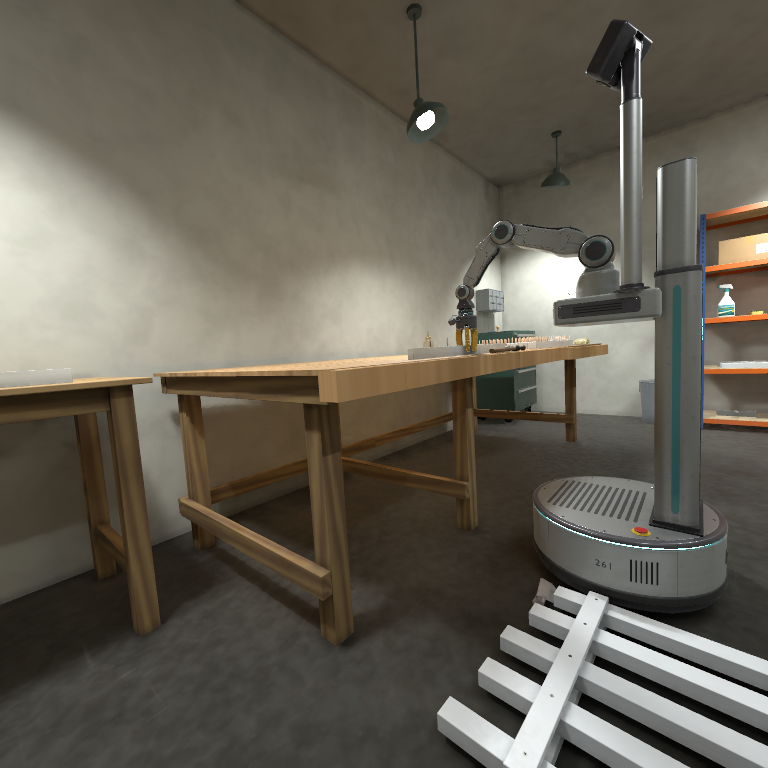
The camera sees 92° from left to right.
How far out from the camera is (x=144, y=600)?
3.736ft

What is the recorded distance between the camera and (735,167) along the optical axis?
3.200 metres

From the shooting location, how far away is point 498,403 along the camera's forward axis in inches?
154.40

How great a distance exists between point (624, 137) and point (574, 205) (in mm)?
3538

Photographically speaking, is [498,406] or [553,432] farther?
[498,406]

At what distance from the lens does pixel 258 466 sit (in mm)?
2112

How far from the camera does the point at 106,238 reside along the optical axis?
1562mm

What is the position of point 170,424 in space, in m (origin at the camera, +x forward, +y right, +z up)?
(1.759, -1.018, -0.193)

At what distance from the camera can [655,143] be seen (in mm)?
3529

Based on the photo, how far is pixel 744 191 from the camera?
318.0 centimetres

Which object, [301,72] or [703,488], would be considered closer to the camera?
[703,488]

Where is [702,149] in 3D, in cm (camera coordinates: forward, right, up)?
(332.2, 287.0, 211.3)

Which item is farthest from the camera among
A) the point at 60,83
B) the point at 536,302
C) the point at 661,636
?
the point at 536,302

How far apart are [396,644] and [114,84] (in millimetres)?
2403

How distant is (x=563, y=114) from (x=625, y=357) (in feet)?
7.765

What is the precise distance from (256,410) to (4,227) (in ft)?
4.042

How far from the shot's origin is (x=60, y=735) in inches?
33.19

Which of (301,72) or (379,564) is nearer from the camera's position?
(379,564)

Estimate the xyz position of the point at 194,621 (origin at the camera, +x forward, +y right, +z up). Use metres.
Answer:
(1.189, -0.611, -0.766)

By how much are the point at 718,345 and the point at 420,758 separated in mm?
4148

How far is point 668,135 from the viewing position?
3462 millimetres

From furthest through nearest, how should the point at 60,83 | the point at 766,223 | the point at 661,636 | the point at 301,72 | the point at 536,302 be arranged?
the point at 536,302 > the point at 766,223 > the point at 301,72 > the point at 60,83 > the point at 661,636

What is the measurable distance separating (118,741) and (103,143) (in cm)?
203.6
